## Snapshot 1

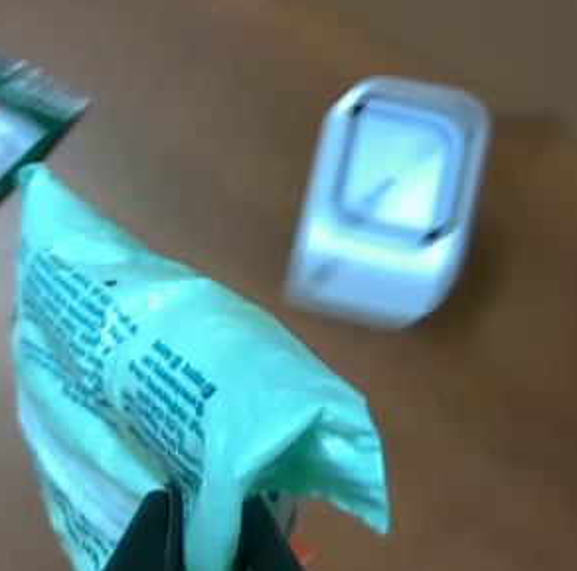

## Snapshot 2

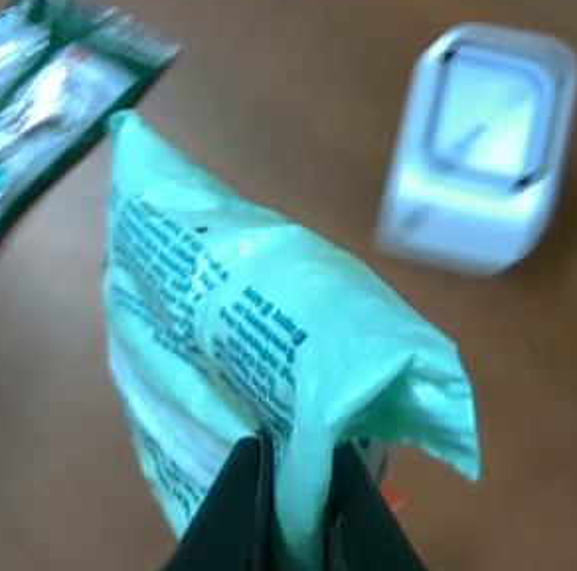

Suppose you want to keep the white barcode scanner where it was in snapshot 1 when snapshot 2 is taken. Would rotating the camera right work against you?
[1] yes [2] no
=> 2
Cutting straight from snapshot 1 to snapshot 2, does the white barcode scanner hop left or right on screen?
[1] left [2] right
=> 2
